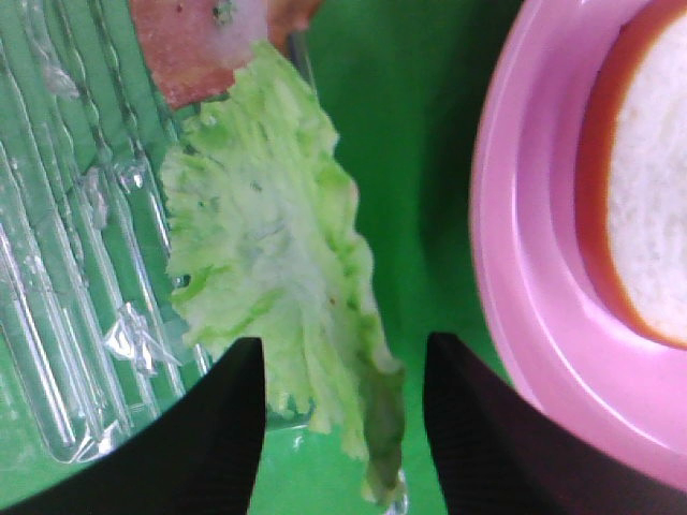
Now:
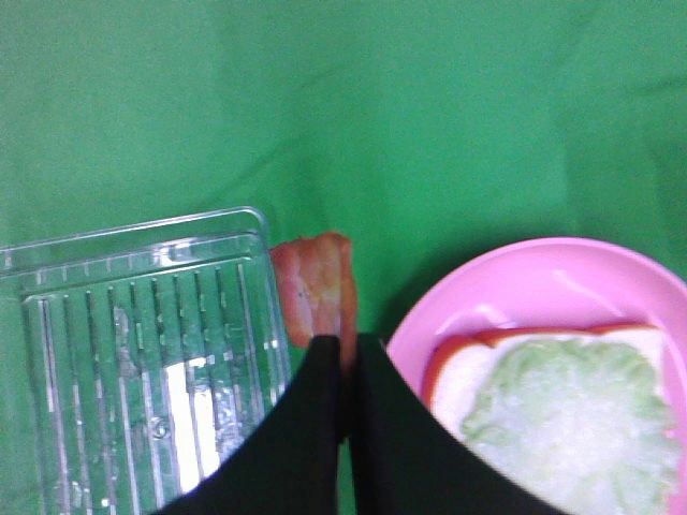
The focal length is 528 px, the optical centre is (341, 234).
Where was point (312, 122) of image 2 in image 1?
out of view
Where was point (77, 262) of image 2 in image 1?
out of view
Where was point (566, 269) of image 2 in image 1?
out of view
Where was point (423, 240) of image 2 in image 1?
out of view
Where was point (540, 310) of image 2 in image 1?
out of view
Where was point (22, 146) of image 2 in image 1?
out of view
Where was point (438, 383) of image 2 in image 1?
[626, 87]
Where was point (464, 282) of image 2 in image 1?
out of view
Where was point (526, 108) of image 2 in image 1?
out of view
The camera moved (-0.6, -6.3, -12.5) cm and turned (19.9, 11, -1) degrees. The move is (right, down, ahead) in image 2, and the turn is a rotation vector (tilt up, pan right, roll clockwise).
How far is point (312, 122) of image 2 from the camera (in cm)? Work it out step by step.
In image 1: out of view, so can't triangulate
Estimated depth ≈ 30.7 cm
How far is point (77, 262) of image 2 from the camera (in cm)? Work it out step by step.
In image 1: out of view, so can't triangulate
Estimated depth ≈ 27.9 cm
